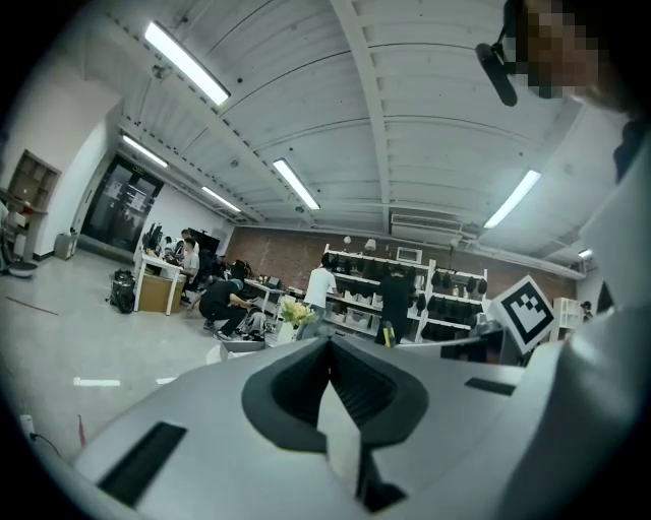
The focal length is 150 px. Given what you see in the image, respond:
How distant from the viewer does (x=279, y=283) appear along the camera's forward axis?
12.651 ft

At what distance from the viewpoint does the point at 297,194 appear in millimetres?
3197

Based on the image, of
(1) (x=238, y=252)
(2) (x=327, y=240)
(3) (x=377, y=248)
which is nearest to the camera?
(3) (x=377, y=248)

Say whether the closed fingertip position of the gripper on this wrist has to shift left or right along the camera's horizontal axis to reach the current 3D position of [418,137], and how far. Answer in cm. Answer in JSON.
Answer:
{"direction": "right", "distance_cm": 104.0}

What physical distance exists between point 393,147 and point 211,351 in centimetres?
246.2

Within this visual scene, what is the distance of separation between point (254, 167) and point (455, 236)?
149.64 inches

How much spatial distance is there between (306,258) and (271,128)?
2.95 meters

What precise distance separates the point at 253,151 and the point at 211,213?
11.424 feet

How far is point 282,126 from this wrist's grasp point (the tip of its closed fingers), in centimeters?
240.8

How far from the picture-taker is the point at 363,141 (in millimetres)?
1588

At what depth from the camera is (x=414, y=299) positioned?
2192mm

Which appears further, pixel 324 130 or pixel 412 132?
pixel 324 130

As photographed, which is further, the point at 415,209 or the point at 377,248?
the point at 377,248

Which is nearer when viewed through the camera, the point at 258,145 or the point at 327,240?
the point at 258,145

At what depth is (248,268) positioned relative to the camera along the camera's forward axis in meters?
4.13

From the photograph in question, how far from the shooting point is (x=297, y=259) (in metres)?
4.09

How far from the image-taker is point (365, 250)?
11.375 ft

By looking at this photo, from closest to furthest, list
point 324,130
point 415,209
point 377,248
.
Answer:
point 324,130, point 415,209, point 377,248

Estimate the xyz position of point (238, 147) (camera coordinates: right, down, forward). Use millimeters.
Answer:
(-1362, -1786, 1897)

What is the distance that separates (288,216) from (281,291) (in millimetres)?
2249

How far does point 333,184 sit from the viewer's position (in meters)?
2.59

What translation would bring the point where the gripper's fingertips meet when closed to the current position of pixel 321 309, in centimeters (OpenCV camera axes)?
(-5.7, 72.2, 225.5)

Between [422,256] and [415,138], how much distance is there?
2.31 metres

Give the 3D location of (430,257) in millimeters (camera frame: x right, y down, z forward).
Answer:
(2222, -68, 2848)

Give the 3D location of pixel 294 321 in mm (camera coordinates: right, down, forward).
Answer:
(-158, 316, 753)

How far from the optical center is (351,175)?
224.6 centimetres

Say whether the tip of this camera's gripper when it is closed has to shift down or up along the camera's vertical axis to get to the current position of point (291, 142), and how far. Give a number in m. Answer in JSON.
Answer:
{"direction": "up", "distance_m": 1.748}
